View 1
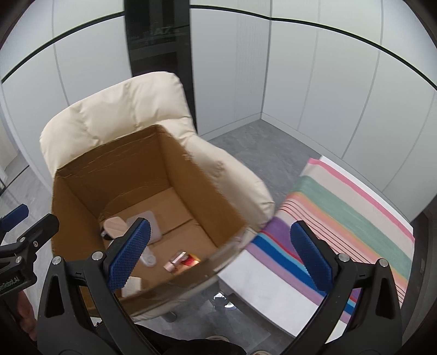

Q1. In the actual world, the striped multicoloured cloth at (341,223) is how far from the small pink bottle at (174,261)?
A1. About 43.4 cm.

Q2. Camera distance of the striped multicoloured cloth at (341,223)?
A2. About 35.4 cm.

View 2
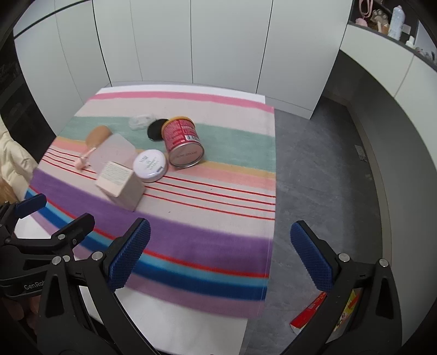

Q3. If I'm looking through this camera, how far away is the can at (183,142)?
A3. About 22.5 cm.

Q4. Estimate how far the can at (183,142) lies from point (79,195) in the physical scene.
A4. About 22.0 cm.

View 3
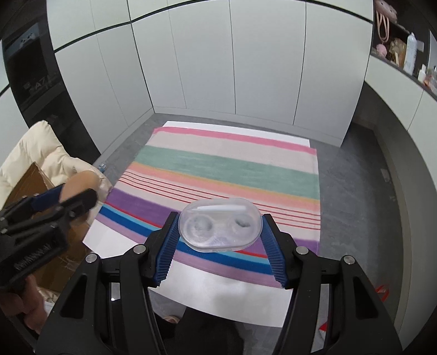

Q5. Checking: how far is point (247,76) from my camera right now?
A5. About 103.9 cm.

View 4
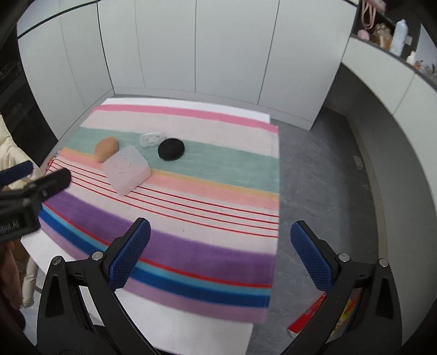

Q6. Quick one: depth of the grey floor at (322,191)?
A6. About 83.4 cm.

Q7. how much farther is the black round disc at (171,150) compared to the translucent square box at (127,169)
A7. About 5.2 cm.

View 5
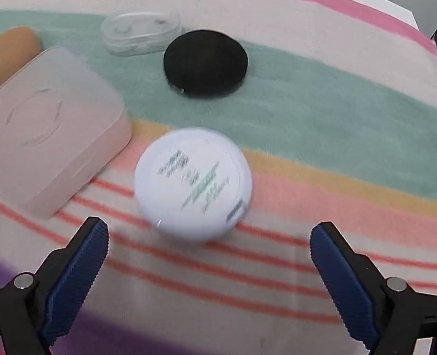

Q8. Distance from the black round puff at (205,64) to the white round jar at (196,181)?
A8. About 8.0 cm.

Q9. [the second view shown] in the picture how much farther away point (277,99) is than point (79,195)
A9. About 83.3 cm.

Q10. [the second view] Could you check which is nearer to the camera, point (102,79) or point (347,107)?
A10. Point (102,79).

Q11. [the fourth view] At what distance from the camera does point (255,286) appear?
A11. About 19.8 cm.

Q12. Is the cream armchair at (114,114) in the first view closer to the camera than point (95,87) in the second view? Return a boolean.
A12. True

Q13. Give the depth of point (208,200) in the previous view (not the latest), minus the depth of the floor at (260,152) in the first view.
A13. -99.7 cm.

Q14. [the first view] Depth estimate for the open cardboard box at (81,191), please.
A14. About 31.1 cm.

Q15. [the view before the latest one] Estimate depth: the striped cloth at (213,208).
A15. About 26.9 cm.

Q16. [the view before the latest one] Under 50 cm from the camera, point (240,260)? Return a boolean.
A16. True

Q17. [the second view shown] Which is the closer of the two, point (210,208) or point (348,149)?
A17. Point (210,208).

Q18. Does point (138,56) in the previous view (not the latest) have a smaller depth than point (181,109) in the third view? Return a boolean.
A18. True

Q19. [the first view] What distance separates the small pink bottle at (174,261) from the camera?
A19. About 32.2 cm.

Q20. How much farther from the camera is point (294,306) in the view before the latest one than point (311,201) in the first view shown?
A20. 9.7 cm.

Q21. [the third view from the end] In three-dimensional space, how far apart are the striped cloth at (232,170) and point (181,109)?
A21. About 128.0 cm.

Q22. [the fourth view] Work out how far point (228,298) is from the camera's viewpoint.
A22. About 18.8 cm.

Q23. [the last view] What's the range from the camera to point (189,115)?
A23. About 16.5 cm.

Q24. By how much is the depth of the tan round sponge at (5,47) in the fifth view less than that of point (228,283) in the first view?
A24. 12.3 cm.

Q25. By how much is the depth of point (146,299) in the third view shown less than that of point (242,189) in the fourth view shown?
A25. 24.6 cm.

